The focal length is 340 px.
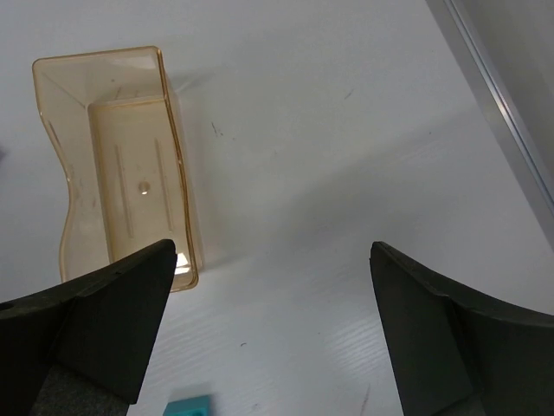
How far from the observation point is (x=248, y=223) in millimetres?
282

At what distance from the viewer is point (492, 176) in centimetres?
31.1

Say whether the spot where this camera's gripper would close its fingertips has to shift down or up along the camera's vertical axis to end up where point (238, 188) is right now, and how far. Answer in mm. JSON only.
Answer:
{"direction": "up", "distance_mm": 33}

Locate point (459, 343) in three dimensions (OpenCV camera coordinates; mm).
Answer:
(38, 30, 73)

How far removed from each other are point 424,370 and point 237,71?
0.269m

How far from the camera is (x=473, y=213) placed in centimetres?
30.6

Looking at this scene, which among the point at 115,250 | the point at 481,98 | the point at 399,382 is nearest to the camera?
the point at 399,382

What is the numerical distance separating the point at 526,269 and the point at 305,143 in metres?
0.233

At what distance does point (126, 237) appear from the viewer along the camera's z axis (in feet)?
0.879

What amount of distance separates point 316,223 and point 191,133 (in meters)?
0.128

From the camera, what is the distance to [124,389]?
0.104 metres

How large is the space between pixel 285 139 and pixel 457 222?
17.1 centimetres

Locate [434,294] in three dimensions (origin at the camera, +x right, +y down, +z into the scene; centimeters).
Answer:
(3.8, 2.3, 8.7)

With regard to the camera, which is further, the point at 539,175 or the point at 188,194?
the point at 539,175

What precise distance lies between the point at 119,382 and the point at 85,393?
1.8 cm

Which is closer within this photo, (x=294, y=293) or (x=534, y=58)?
(x=294, y=293)

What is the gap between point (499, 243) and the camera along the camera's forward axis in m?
0.306

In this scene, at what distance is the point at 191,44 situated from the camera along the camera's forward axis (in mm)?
290

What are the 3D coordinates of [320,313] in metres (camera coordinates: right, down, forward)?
(0.030, 0.089, 0.282)

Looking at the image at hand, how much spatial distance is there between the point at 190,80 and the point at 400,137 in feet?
0.622

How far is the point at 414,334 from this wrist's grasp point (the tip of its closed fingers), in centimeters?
6.9

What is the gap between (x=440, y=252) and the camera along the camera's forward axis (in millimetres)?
299

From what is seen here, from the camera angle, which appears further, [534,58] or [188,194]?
[534,58]

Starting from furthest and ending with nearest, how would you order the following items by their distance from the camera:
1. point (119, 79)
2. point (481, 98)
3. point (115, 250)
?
point (481, 98), point (115, 250), point (119, 79)

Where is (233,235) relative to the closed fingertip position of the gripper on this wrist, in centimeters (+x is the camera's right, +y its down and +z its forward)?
(-3.6, 0.5, 13.0)

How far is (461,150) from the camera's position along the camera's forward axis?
310 mm

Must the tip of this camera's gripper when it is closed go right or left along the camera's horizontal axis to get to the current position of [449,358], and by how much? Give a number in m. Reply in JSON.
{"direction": "right", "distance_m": 0.044}
